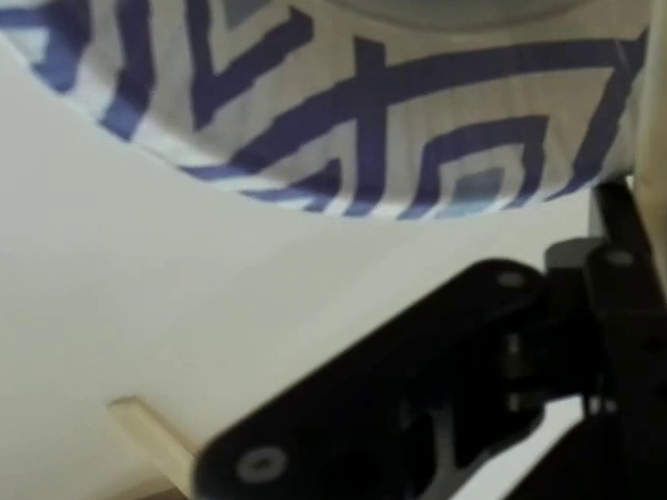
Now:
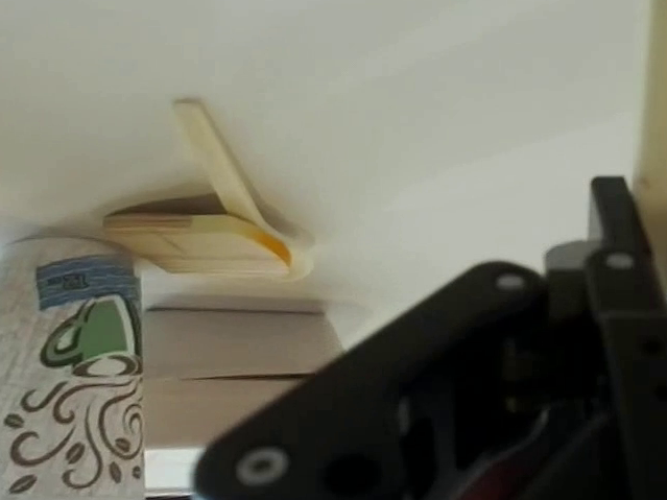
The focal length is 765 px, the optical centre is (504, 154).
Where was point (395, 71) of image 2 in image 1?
[355, 324]
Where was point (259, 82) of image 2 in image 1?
[200, 366]
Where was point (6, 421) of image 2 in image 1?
out of view
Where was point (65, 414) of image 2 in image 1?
out of view
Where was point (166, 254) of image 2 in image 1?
out of view
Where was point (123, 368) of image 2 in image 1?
out of view
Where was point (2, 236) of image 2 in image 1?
out of view
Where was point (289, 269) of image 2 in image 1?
out of view
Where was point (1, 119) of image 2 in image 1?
out of view
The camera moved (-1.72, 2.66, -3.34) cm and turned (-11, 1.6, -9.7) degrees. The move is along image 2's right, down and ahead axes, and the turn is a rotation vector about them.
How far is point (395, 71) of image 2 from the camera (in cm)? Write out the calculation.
In image 1: (355, 324)
Lens distortion: small
Corrected for the turn = (355, 324) rotated by (11, -1.6, 9.7) degrees = (322, 147)
Parallax in y = 147 - 71 = 76 px
Pixels from centre = 147 - 154 = -7 px
Depth = (focal length · move down - pixels from centre · move ahead) / parallax = (765 · 2.66 - (-7) · (-3.34)) / 76 = (2034.9 - 23.38) / 76 = 2011.52 / 76 = 26.5 cm
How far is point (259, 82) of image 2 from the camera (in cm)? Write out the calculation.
In image 1: (200, 366)
Lens distortion: small
Corrected for the turn = (200, 366) rotated by (11, -1.6, 9.7) degrees = (165, 162)
Parallax in x = 165 - 259 = -94 px
Pixels from centre = 165 - 504 = -339 px
Depth = (focal length · move right - pixels from centre · move ahead) / parallax = (765 · (-1.72) - (-339) · (-3.34)) / (-94) = (-1315.8 - 1132.26) / (-94) = -2448.06 / (-94) = 26.0 cm
